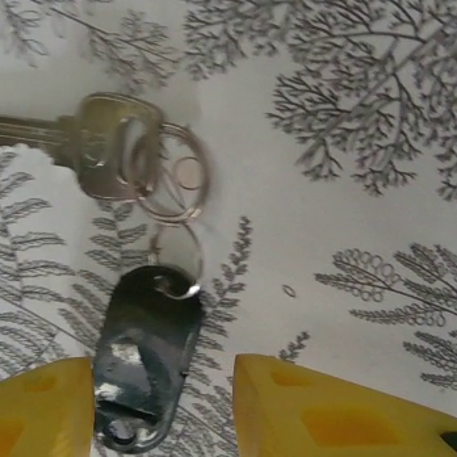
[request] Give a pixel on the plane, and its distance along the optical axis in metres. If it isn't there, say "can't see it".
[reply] can't see it
[request] If we only count the gripper's forward direction, how far is the keys at (62, 139) from the fingertips? Tell me briefly. If it isn't there, say "can't see it".
[reply] Approximately 0.047m.
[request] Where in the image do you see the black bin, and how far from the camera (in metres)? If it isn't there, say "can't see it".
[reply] can't see it
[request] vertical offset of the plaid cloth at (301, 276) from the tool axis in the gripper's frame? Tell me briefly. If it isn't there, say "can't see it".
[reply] can't see it
